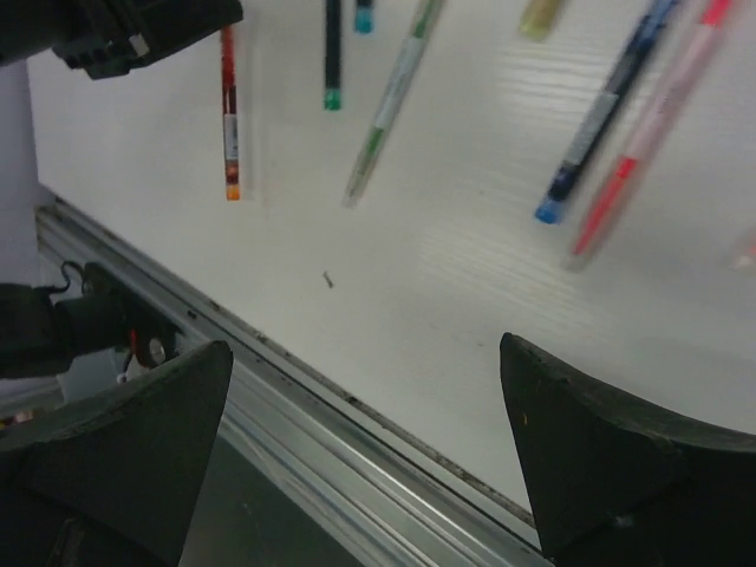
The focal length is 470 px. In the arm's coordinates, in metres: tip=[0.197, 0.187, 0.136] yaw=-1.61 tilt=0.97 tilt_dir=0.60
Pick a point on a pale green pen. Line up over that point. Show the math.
Pale green pen: pixel (416, 47)
Going straight down, the gripper lands at: (514, 298)
Gap right in the image ≈ -0.050 m
Gap up in the image ≈ 0.124 m
Image right, in the arm's axes = (cos(yaw), sin(yaw)) = (cos(-1.61), sin(-1.61)) = (-0.039, -0.999)
Image up, in the arm's axes = (-sin(yaw), cos(yaw)) = (0.999, -0.039)
Move = gap right × image right + gap up × image up = -0.050 × (-0.039, -0.999) + 0.124 × (0.999, -0.039) = (0.126, 0.045) m
Target = tip + move = (0.197, 0.187) + (0.126, 0.045) = (0.323, 0.232) m
Distance to move = √(0.126² + 0.045²) = 0.134 m
Already lined up (within 0.02 m)? 0.134 ≥ 0.02, so no
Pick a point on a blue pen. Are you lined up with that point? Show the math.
Blue pen: pixel (639, 50)
Going straight down, the gripper lands at: (514, 298)
Gap right in the image ≈ 0.052 m
Gap up in the image ≈ 0.101 m
Image right, in the arm's axes = (cos(yaw), sin(yaw)) = (cos(-1.61), sin(-1.61)) = (-0.039, -0.999)
Image up, in the arm's axes = (-sin(yaw), cos(yaw)) = (0.999, -0.039)
Move = gap right × image right + gap up × image up = 0.052 × (-0.039, -0.999) + 0.101 × (0.999, -0.039) = (0.099, -0.056) m
Target = tip + move = (0.197, 0.187) + (0.099, -0.056) = (0.296, 0.131) m
Distance to move = √(0.099² + (-0.056)²) = 0.114 m
Lined up (within 0.02 m)? 0.114 ≥ 0.02, so no
